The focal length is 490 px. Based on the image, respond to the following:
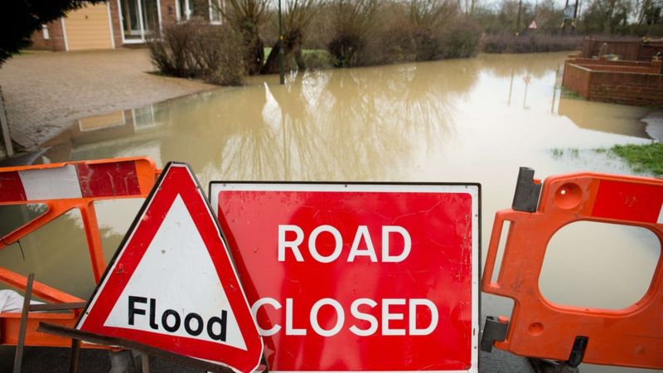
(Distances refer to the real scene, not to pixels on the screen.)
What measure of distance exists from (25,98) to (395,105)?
33.1 ft

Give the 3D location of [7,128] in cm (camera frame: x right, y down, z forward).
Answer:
(-521, -93, 789)

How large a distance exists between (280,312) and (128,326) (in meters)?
0.65

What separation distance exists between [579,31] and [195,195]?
63.1 metres

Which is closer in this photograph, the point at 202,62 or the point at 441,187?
the point at 441,187

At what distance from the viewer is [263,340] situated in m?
2.17

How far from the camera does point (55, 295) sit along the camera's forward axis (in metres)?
2.74

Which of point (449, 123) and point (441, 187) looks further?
point (449, 123)

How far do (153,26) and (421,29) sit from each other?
1965cm

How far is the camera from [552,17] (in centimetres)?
6262

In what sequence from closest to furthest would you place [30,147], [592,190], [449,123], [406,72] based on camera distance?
1. [592,190]
2. [30,147]
3. [449,123]
4. [406,72]

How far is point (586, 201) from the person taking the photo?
2234 millimetres

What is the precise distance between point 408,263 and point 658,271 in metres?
1.25

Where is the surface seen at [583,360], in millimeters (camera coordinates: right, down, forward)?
(1252, 866, 2430)

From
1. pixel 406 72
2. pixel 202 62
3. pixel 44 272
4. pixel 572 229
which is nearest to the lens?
pixel 44 272

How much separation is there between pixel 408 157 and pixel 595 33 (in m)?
54.2

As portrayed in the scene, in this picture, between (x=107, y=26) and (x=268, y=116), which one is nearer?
(x=268, y=116)

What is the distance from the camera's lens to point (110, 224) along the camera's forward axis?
5.24m

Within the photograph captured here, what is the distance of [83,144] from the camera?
9.14 metres

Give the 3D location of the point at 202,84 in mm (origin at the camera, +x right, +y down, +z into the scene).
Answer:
(-4779, -3765, 18156)

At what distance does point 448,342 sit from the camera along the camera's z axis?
221 centimetres

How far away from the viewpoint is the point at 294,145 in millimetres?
8828

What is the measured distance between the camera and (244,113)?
12.3 metres
